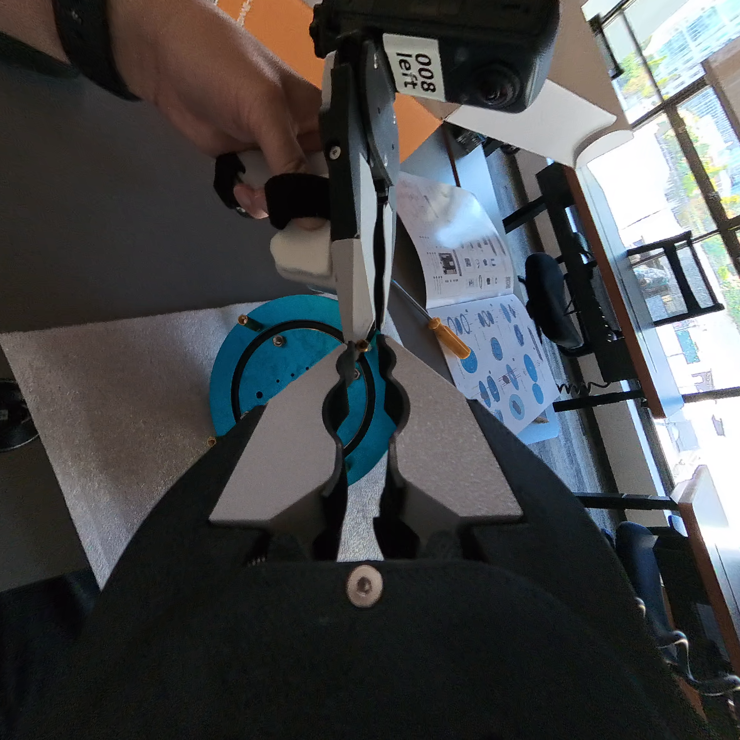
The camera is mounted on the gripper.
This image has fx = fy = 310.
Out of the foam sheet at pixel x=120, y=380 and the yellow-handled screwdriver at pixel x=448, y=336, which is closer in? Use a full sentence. Comparing the foam sheet at pixel x=120, y=380 and the yellow-handled screwdriver at pixel x=448, y=336, the smaller distance from the camera belongs to the foam sheet.
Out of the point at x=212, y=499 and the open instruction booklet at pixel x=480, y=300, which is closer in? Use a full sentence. Comparing the point at x=212, y=499 and the open instruction booklet at pixel x=480, y=300, the smaller distance from the camera belongs to the point at x=212, y=499.
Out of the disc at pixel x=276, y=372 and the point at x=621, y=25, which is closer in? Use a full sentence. Comparing the disc at pixel x=276, y=372 and the point at x=621, y=25, the smaller distance from the camera belongs to the disc at pixel x=276, y=372.
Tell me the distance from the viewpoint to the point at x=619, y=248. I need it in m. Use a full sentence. From the lens, the point at x=619, y=248 is about 1.461 m away.
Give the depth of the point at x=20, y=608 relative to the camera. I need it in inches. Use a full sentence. In camera coordinates, the point at x=20, y=608 has a depth of 8.1 in.
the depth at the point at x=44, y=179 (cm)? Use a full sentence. The camera sees the point at x=44, y=179 at a depth of 18.1 cm.
